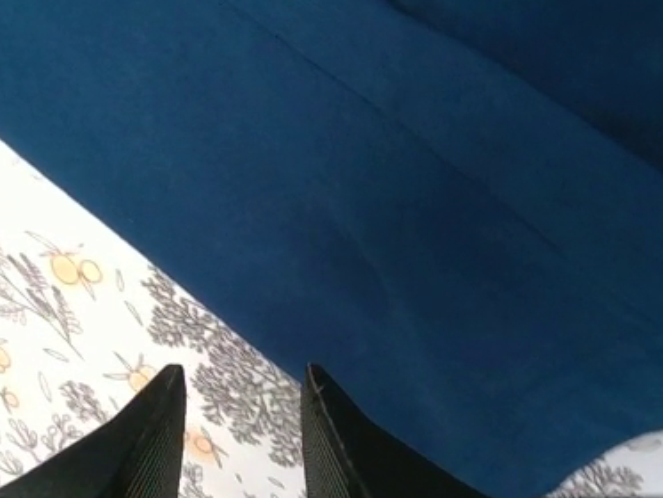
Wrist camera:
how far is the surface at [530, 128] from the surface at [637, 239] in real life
Roughly 3.0 centimeters in a straight line.
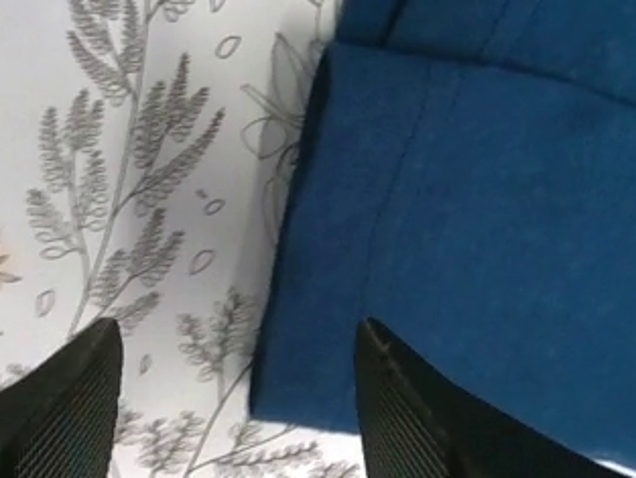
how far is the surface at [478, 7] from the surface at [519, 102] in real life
Roughly 2.2 centimeters in a straight line.
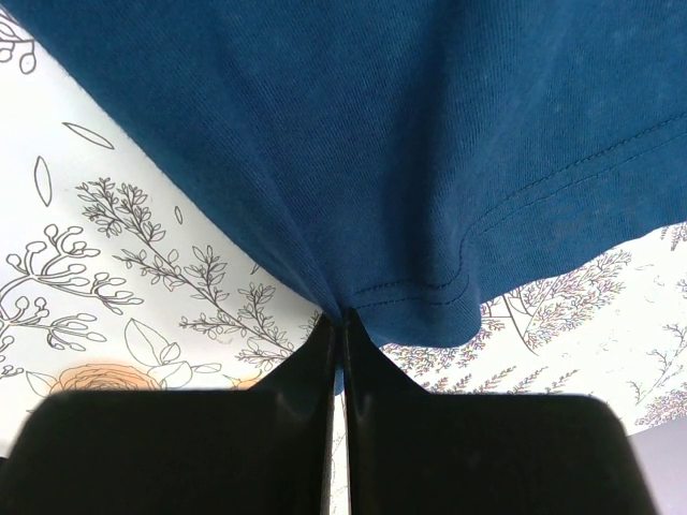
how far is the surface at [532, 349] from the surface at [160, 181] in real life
Roughly 16.4 centimeters in a straight line.
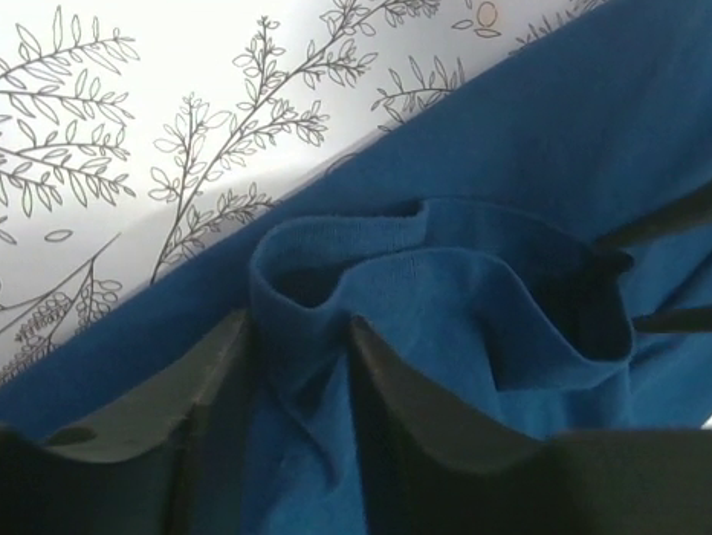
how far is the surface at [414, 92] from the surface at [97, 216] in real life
Roughly 9.4 centimeters in a straight line.
